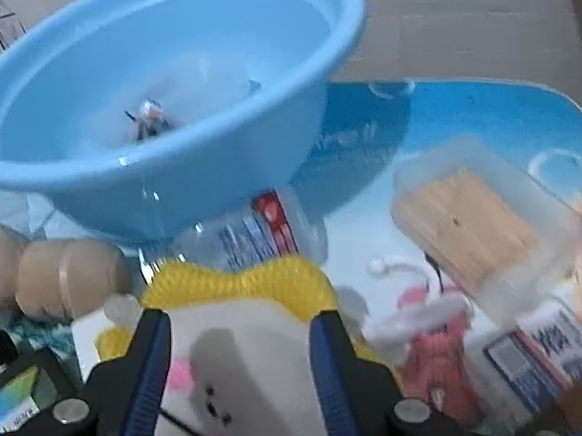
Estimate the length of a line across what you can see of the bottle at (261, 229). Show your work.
True size: about 6.5 cm
Edges: (173, 240), (310, 224)
Size in pixels = sqrt((310 - 173)^2 + (240 - 224)^2) = 138 px
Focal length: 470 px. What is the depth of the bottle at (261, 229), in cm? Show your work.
Distance = focal length * true size / size in pixels = 470 * 6.5 / 138 = 22.1 cm
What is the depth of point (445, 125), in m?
0.28
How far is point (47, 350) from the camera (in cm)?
20.6
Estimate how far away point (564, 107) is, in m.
0.27
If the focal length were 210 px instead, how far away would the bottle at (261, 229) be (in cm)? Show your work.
Distance = focal length * true size / size in pixels = 210 * 6.5 / 138 = 9.9 cm
